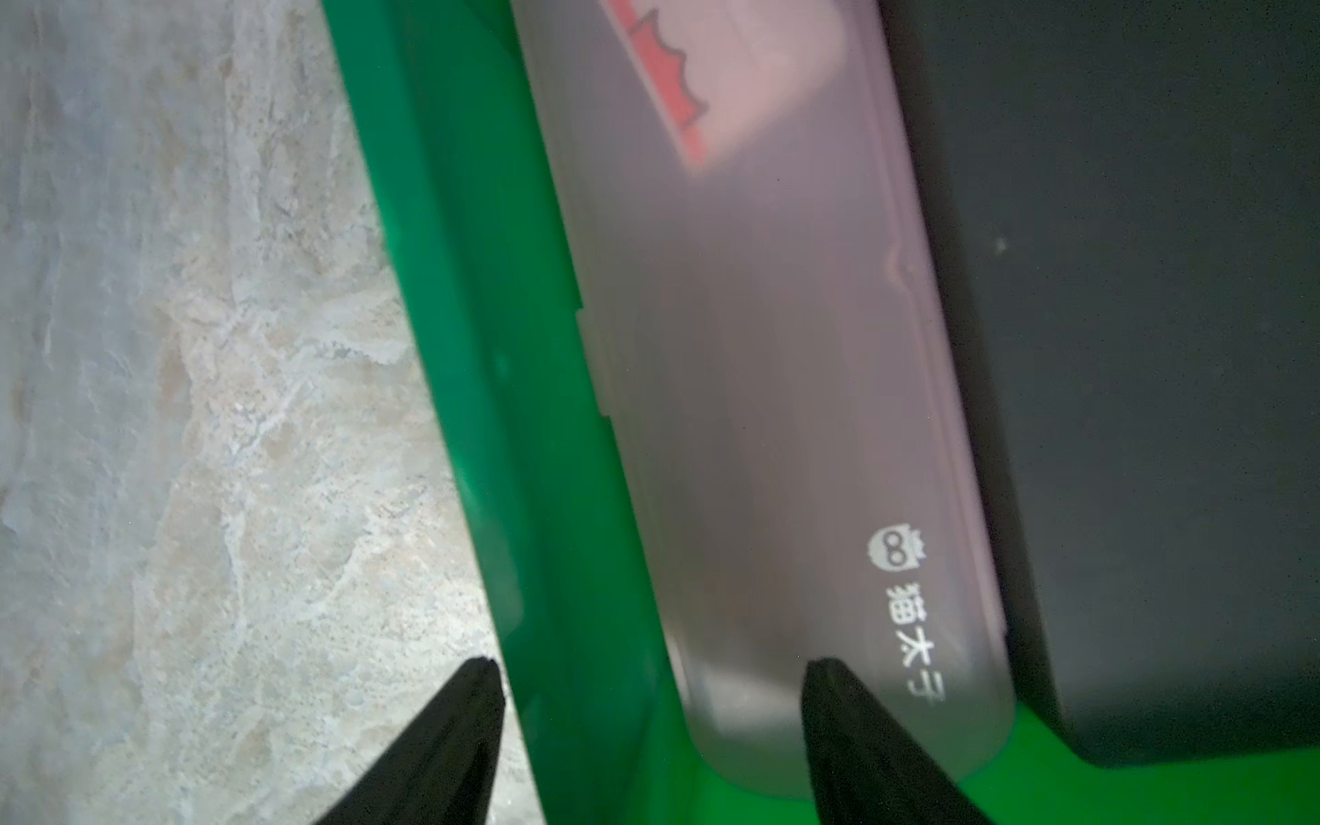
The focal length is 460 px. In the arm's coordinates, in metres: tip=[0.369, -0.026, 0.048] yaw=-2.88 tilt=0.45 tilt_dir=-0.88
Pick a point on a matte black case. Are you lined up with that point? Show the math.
Matte black case: pixel (1116, 130)
Going straight down, the gripper lands at: (680, 594)
Offset right in the image ~ 0.083 m
Offset up in the image ~ 0.097 m
Image right, in the arm's axes = (cos(yaw), sin(yaw)) = (cos(-2.88), sin(-2.88)) = (-0.966, -0.259)
Image up, in the arm's axes = (-sin(yaw), cos(yaw)) = (0.259, -0.966)
Move = offset right * image right + offset up * image up = 0.083 * (-0.966, -0.259) + 0.097 * (0.259, -0.966) = (-0.055, -0.115) m
Target = tip + move = (0.369, -0.026) + (-0.055, -0.115) = (0.314, -0.141) m
Length of the move = sqrt((-0.055)**2 + (-0.115)**2) = 0.127 m
Lined up (within 0.02 m)? 0.127 >= 0.02, so no
